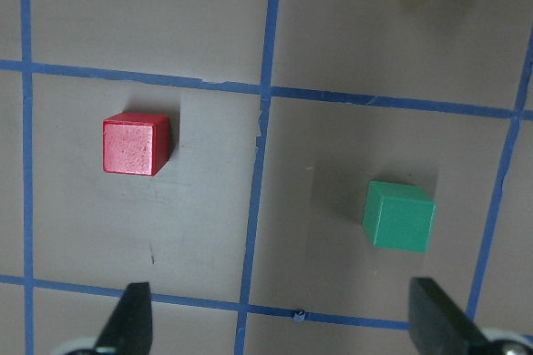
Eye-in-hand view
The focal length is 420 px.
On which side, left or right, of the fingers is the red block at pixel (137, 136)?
left
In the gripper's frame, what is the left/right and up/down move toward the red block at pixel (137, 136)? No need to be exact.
left 0.11 meters; up 0.03 meters
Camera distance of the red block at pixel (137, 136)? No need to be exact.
approximately 0.37 meters
